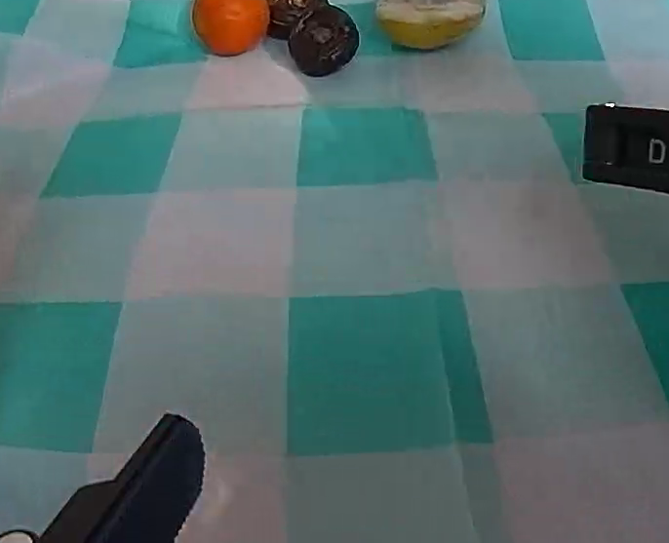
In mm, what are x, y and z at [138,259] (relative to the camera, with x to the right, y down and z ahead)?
(-71, -4, 209)

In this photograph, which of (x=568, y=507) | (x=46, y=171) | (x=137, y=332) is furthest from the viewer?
(x=46, y=171)

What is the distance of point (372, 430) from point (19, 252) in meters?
0.15

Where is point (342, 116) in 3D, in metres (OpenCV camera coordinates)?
(0.003, -0.070, 0.269)

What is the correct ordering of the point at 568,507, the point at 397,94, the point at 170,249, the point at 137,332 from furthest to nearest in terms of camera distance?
the point at 397,94, the point at 170,249, the point at 137,332, the point at 568,507

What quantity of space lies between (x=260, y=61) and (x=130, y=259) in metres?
0.15

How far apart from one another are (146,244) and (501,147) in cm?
15.3

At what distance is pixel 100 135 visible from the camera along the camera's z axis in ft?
0.87

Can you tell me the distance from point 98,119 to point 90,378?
152mm

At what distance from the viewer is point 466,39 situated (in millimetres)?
319

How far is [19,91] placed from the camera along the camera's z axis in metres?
0.28

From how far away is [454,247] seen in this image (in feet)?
0.68

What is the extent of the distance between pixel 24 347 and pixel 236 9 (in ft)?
0.66

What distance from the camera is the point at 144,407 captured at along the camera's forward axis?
0.551ft

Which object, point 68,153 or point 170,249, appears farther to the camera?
point 68,153

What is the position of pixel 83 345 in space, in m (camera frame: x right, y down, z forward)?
(-0.083, 0.024, 0.183)

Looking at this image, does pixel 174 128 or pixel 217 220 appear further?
pixel 174 128

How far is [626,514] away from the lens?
0.14 m

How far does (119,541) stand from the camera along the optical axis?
81 millimetres

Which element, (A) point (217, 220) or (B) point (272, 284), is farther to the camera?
(A) point (217, 220)

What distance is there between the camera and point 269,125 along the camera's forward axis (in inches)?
10.42

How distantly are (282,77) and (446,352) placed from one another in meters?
0.18

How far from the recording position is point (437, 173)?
0.24m
